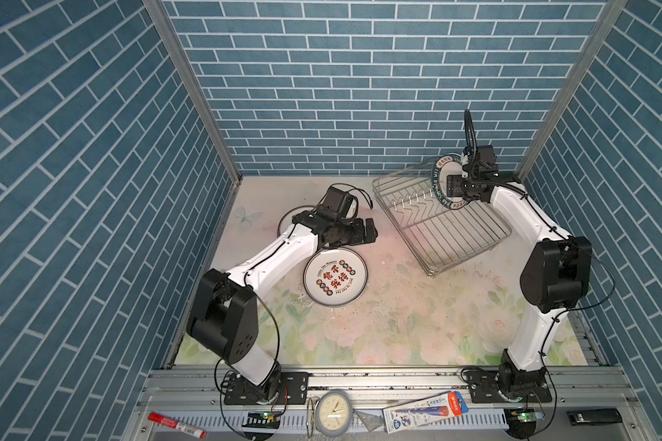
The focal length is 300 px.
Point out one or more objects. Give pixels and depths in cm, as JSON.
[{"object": "metal wire dish rack", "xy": [440, 235], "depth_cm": 103.2}]
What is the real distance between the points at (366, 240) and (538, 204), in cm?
77.1
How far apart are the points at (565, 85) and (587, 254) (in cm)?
68.8
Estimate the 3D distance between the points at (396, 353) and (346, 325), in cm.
15.9
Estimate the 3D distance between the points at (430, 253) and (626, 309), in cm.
52.2
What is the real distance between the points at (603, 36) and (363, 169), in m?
0.857
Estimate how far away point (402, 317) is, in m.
0.869
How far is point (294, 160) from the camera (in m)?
1.218
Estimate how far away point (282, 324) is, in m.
0.853
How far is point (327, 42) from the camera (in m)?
0.862
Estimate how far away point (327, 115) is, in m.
1.052
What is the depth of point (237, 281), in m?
0.463
